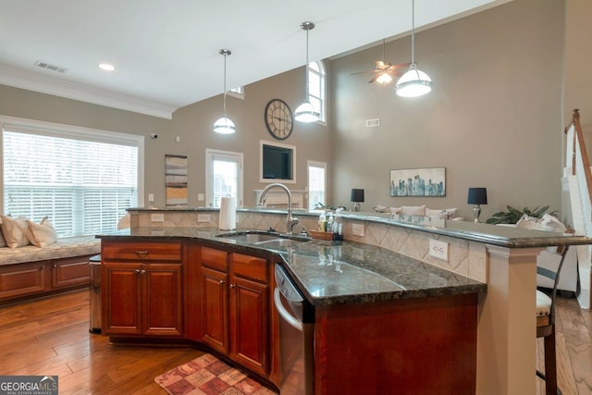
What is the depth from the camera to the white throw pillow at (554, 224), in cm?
348.4
